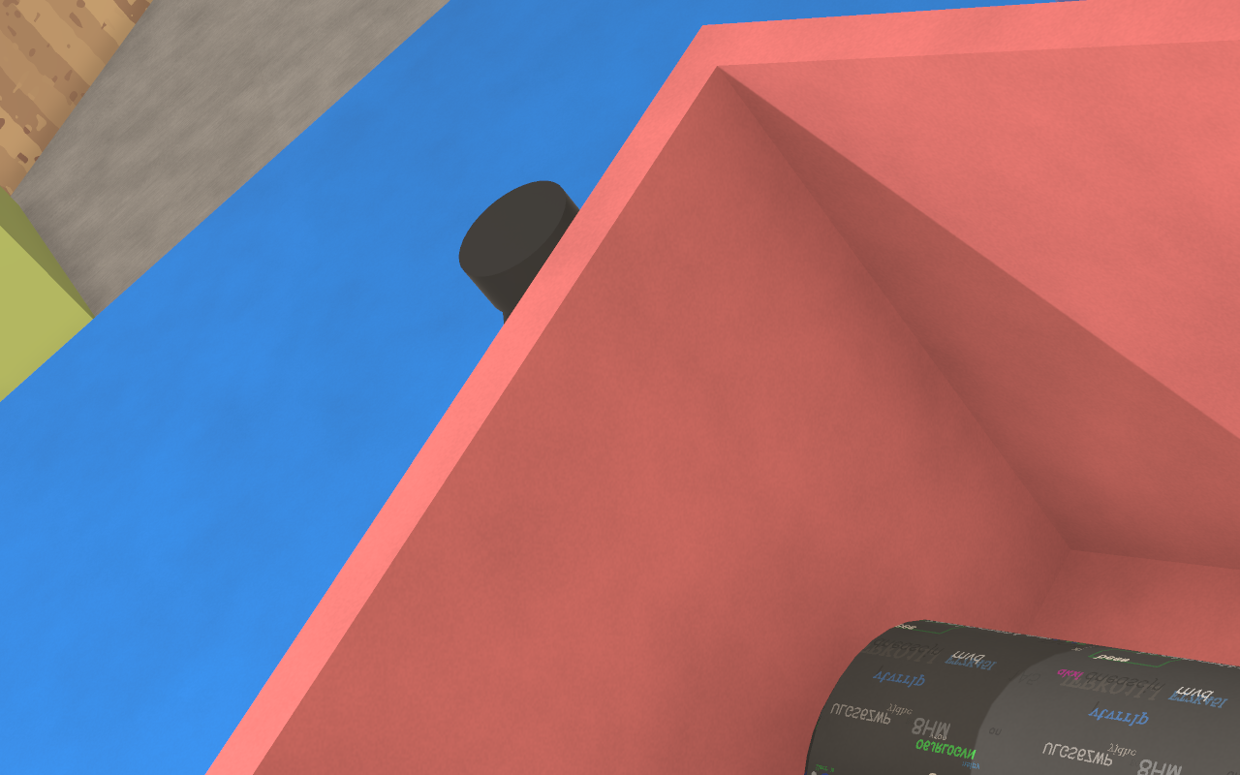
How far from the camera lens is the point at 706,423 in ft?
1.811

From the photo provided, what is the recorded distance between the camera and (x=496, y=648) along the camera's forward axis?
1.689 ft

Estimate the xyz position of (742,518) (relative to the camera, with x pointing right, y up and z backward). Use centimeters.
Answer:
(2.6, -2.8, -56.1)

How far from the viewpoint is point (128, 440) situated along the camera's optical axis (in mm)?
943

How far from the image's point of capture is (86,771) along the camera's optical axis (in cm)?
82.0

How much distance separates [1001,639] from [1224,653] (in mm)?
73

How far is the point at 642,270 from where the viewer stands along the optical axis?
0.537m

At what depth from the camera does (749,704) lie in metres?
0.566

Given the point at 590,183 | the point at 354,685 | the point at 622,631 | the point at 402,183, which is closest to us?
the point at 354,685

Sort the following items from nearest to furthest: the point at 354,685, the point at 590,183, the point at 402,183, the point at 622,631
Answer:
1. the point at 354,685
2. the point at 622,631
3. the point at 590,183
4. the point at 402,183

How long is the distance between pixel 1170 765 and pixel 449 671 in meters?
0.137

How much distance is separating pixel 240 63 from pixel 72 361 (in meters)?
2.362

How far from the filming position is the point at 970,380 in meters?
0.600

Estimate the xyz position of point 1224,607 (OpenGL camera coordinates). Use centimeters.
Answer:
(13.8, -5.0, -60.3)

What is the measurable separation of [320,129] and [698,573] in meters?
0.506

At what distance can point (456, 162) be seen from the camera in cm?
94.4

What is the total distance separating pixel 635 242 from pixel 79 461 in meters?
0.465

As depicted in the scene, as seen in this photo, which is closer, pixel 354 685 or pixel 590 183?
pixel 354 685

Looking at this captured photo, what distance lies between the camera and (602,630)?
53.4 centimetres

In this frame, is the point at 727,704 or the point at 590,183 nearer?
the point at 727,704

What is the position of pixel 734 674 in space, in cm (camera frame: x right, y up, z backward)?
(2.4, -6.1, -56.2)

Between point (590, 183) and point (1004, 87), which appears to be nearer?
point (1004, 87)

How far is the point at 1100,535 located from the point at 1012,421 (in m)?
0.043
